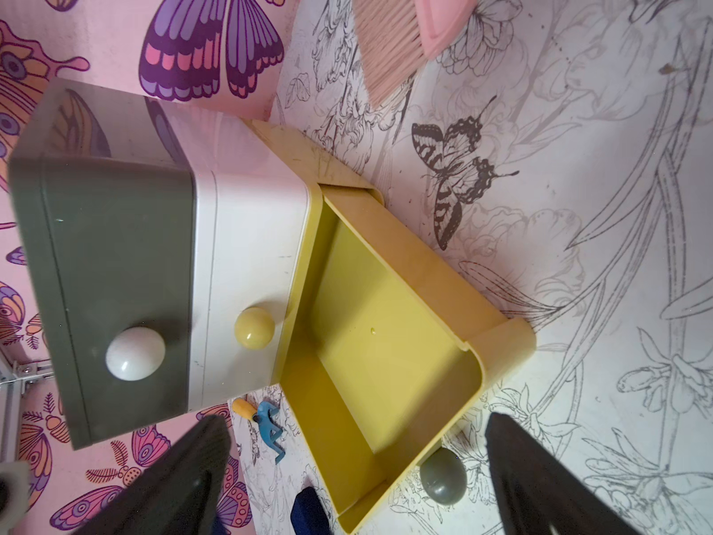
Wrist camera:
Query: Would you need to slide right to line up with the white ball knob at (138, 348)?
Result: No
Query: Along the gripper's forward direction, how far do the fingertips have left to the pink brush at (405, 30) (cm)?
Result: Close to 20.2 cm.
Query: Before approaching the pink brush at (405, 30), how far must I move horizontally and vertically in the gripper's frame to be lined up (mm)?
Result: The alignment correction needed for the pink brush at (405, 30) in the gripper's own frame is 34 mm right and 131 mm up.
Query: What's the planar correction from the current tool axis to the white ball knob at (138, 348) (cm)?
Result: The in-plane displacement from the gripper axis to the white ball knob at (138, 348) amounts to 12.7 cm left and 3.1 cm down.
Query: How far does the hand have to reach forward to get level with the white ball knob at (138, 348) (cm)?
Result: The white ball knob at (138, 348) is 7.1 cm ahead.
